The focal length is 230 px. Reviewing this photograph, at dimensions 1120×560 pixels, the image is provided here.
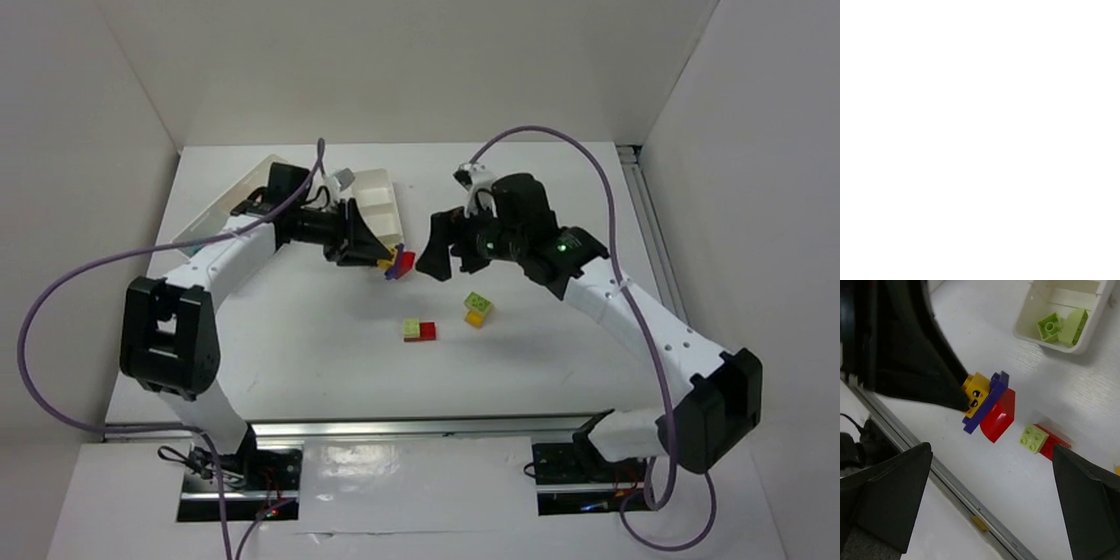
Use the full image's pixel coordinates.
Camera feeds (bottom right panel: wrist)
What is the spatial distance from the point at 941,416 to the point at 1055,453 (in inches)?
14.24

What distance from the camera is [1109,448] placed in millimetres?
296

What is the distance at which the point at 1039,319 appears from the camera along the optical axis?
34.3 cm

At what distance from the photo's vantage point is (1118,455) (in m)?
0.291

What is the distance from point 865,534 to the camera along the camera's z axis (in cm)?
8.2

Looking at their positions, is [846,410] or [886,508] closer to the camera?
[886,508]

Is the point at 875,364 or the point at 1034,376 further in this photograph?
the point at 1034,376

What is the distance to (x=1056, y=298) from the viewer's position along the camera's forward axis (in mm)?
332

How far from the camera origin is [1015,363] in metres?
0.376

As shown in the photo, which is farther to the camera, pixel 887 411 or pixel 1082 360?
pixel 887 411

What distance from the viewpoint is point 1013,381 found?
37.9 centimetres

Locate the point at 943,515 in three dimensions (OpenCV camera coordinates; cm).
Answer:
(-7.2, 19.2, 46.6)

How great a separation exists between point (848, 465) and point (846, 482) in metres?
0.426

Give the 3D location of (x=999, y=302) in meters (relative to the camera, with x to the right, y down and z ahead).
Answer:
(0.034, -0.204, 0.393)

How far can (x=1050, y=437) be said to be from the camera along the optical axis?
1.064 ft

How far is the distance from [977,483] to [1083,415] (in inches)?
8.82

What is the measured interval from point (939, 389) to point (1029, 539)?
0.978 feet

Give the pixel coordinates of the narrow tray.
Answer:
(1041, 338)
